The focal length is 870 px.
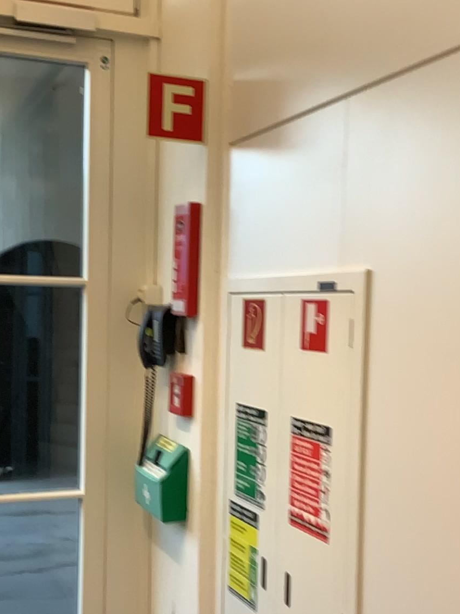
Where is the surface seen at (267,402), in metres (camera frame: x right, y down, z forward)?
(0.10, 0.26, 2.40)

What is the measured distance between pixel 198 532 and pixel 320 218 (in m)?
1.17

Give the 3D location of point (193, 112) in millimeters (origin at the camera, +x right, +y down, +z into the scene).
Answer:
(-111, -598, 2708)

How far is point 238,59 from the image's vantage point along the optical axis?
2672mm

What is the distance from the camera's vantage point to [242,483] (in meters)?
2.54

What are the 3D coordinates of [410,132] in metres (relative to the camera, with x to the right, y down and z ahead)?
(0.37, -0.36, 1.85)

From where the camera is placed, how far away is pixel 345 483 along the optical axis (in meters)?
2.02

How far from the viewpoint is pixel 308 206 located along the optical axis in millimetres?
2229

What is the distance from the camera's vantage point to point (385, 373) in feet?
6.26

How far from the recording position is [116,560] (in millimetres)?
3153

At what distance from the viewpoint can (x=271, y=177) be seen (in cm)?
242

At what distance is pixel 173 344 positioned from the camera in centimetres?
300

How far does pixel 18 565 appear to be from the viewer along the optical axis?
15.6ft

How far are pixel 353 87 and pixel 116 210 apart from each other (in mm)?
1312
